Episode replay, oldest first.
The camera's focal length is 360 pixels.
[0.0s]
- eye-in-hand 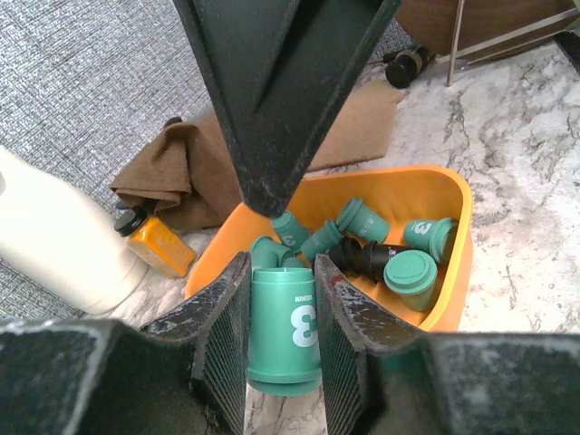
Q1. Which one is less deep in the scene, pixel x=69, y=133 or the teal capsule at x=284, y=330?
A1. teal capsule at x=284, y=330

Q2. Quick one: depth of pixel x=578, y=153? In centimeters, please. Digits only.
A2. 29.4

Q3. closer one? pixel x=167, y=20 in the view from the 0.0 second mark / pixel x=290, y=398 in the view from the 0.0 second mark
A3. pixel x=290, y=398 in the view from the 0.0 second mark

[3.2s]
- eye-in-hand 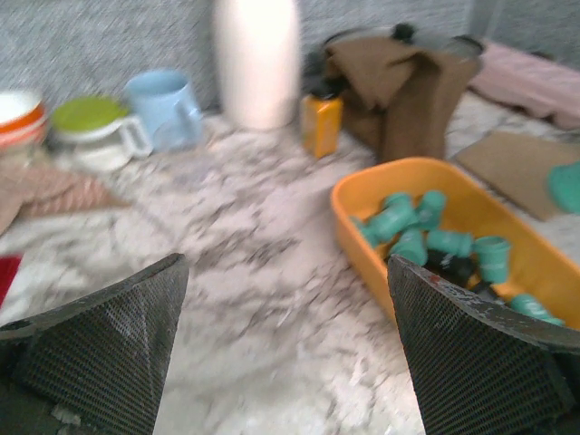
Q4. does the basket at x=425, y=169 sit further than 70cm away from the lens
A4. No

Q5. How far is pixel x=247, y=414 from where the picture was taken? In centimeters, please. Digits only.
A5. 28.5

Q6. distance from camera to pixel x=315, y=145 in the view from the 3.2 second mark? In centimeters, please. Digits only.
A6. 51.0

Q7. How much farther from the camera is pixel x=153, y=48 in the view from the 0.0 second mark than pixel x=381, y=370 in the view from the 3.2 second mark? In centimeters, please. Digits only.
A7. 42.1

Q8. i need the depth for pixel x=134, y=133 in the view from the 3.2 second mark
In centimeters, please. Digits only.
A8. 48.8

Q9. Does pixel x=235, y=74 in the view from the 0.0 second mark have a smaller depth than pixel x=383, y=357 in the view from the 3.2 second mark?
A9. Yes

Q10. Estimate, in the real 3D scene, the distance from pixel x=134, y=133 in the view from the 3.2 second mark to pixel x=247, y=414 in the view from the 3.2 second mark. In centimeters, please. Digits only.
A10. 38.7

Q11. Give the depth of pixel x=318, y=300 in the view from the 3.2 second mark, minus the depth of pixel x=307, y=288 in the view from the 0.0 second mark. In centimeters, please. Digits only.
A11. 22.7

